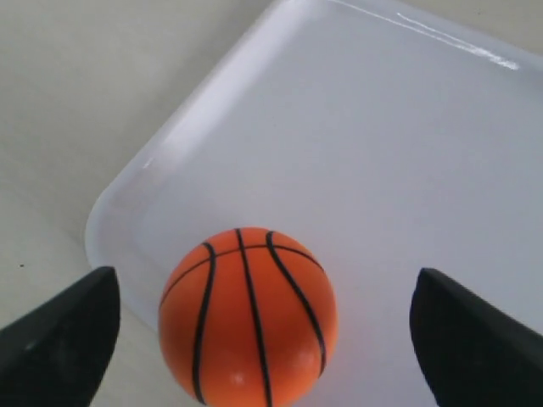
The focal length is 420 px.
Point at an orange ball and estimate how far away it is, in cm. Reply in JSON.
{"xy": [248, 316], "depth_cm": 11.5}
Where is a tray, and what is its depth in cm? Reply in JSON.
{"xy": [407, 136], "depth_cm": 18.8}
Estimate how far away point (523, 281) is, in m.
0.157
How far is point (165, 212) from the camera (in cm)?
19.3
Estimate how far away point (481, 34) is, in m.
0.202
